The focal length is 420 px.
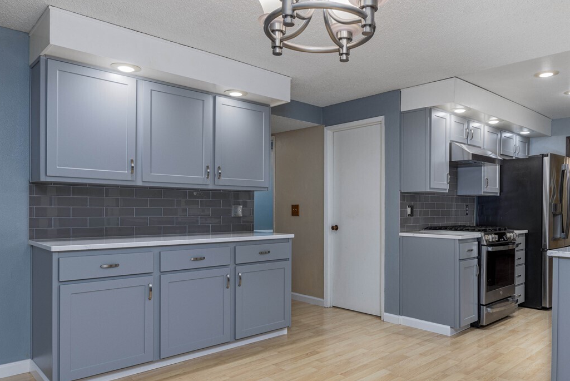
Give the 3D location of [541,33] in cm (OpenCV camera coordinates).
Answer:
(175, -106, 283)

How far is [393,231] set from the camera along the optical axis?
428cm

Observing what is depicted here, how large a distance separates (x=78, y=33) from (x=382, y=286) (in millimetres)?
3449

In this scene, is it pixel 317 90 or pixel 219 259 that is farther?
pixel 317 90

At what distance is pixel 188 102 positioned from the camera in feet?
11.5

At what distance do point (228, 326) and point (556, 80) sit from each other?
3811mm

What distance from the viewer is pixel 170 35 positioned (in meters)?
3.13

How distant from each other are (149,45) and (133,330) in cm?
198

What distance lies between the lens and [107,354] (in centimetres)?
278

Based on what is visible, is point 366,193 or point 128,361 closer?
point 128,361

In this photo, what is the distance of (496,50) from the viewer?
3.17m

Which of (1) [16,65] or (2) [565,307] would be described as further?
(1) [16,65]

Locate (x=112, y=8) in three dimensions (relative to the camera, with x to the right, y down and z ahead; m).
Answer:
(-1.04, -1.10, 2.74)

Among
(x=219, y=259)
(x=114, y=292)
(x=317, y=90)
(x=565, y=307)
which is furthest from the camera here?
(x=317, y=90)

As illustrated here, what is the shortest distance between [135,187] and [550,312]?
475 centimetres

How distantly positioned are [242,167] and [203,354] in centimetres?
160

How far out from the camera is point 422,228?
15.2ft

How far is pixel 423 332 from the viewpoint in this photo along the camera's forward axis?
3.88 metres

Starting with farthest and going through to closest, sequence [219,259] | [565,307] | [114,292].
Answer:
[219,259] > [114,292] > [565,307]

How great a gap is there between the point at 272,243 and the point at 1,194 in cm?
199

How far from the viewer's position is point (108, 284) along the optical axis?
2791mm

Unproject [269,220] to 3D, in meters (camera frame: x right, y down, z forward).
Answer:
(-0.20, 0.44, 5.91)

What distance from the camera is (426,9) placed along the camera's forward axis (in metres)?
2.58
